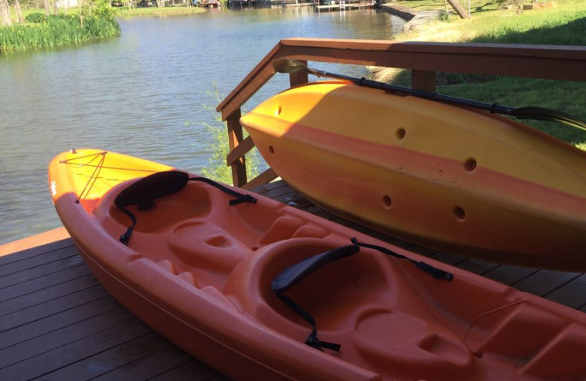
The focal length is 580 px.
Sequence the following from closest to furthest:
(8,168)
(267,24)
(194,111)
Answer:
(8,168), (194,111), (267,24)

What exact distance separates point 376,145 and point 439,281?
91cm

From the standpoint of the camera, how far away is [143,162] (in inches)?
161

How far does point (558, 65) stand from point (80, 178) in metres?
3.01

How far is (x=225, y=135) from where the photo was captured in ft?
23.5

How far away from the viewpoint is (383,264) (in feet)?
7.82

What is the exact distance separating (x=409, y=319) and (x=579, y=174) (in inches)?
35.0

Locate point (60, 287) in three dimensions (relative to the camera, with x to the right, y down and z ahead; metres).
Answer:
(-1.20, 0.50, 3.00)

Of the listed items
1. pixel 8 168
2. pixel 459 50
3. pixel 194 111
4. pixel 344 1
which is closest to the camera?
pixel 459 50

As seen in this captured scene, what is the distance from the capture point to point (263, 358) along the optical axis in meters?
1.87

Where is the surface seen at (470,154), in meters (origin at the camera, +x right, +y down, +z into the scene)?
(0.79, -0.16, 2.57)

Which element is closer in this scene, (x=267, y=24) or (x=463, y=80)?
(x=463, y=80)

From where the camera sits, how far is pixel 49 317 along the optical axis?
272 cm

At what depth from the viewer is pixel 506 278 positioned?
2714mm

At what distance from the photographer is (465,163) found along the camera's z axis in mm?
2581

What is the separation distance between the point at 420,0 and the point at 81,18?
20519 millimetres

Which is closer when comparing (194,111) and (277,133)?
(277,133)

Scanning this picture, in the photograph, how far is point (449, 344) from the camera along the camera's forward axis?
203 centimetres

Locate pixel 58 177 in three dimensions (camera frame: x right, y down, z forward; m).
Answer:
(-1.52, -0.08, 3.75)

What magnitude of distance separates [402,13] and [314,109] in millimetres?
29354

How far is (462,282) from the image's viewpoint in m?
2.24

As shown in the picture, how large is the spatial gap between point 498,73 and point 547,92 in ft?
23.2

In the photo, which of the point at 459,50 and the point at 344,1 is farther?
the point at 344,1
